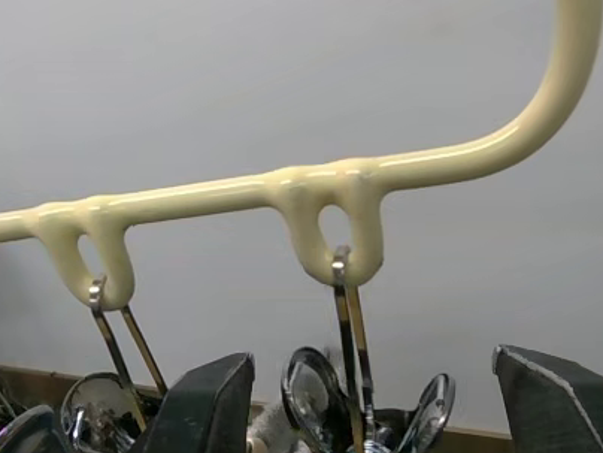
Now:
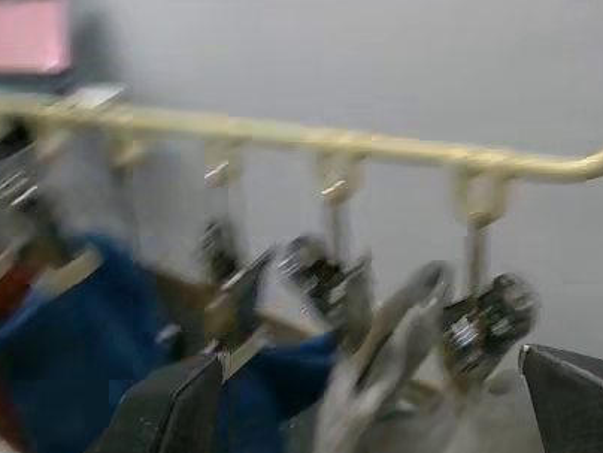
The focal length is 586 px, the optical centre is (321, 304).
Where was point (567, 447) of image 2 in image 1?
on the gripper
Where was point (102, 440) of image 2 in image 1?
on the gripper
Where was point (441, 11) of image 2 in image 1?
[247, 31]
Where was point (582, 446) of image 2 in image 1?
on the gripper
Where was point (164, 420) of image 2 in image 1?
on the gripper
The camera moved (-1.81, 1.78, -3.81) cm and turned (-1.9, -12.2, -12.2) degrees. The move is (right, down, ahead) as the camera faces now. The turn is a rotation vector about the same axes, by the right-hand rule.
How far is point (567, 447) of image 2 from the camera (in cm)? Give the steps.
In image 1: it moves with the camera, so can't triangulate
Depth by eye ≈ 8.7 cm
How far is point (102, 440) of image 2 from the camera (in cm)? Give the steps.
In image 1: it moves with the camera, so can't triangulate
Depth by eye ≈ 7.5 cm
